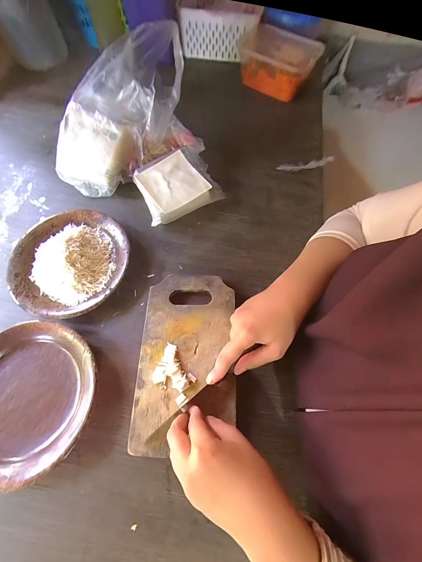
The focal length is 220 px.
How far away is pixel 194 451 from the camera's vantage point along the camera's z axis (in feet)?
0.674

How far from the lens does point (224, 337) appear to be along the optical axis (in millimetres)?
321

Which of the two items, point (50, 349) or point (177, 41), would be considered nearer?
point (50, 349)

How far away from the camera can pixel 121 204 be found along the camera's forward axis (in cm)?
42.5

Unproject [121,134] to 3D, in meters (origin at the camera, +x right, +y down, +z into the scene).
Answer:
(-0.157, -0.257, 0.394)

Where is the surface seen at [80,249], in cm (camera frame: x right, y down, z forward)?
(-20.3, -4.8, 35.0)

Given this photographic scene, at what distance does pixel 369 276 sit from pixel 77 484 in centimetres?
40.3

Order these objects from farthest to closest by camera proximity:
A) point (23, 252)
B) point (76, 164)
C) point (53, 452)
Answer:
1. point (76, 164)
2. point (23, 252)
3. point (53, 452)

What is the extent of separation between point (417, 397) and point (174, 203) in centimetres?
37.5

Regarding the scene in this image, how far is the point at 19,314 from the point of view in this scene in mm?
351

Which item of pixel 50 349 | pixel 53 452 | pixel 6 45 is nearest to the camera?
pixel 53 452

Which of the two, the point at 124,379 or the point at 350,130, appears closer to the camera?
the point at 124,379

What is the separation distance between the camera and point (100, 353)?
33.1cm

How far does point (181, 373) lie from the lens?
29.6 centimetres

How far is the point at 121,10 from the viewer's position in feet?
1.780

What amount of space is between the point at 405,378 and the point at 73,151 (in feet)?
1.832

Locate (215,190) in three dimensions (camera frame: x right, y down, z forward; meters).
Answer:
(0.008, -0.163, 0.406)

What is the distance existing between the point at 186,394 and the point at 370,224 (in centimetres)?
34.1

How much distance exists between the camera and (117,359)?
0.329m

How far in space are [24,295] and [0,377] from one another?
0.379ft

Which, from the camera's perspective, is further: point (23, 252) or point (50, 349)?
point (23, 252)

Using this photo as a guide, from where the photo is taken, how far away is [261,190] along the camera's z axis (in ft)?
1.465

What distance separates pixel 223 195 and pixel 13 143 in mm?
487
